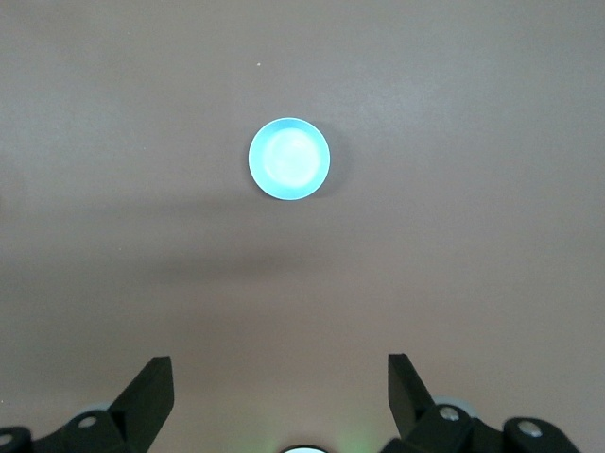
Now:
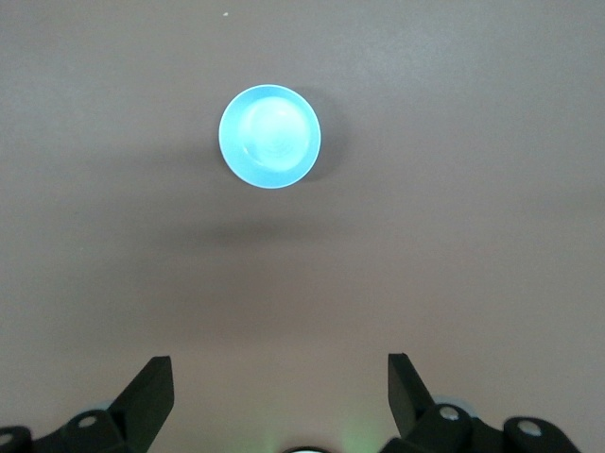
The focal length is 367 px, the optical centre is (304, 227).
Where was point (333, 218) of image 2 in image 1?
[336, 229]
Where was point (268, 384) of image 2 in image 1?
[273, 381]
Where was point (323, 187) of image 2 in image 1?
[329, 202]
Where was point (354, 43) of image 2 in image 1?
[357, 90]
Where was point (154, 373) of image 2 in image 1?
on the gripper
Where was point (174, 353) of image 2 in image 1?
[190, 348]
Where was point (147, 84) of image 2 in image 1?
[192, 114]
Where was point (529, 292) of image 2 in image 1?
[502, 299]
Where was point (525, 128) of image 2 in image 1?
[492, 160]
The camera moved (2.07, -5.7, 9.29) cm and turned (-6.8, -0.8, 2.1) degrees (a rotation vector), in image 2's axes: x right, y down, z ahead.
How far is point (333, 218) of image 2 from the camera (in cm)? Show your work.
Same point in image 1: (336, 229)
Lens distortion: small
Corrected for the turn = (336, 229) rotated by (6.8, 0.8, -2.1) degrees = (341, 184)
Disparity in y = 184 − 218 = -34 px
Pixels from centre = 184 − 227 = -43 px
Depth = (focal length × move down − pixels from centre × move ahead) ÷ disparity = (367 × (-5.7) − (-43) × 9.29) ÷ (-34) = (-2091.9 − (-399.47)) ÷ (-34) = -1692.43 ÷ (-34) = 49.8 cm
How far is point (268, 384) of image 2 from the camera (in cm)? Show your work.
Same point in image 1: (273, 381)
Lens distortion: small
Corrected for the turn = (273, 381) rotated by (6.8, 0.8, -2.1) degrees = (284, 333)
Disparity in y = 333 − 384 = -51 px
Pixels from centre = 333 − 227 = 106 px
Depth = (focal length × move down − pixels from centre × move ahead) ÷ disparity = (367 × (-5.7) − 106 × 9.29) ÷ (-51) = (-2091.9 − 984.74) ÷ (-51) = -3076.64 ÷ (-51) = 60.3 cm
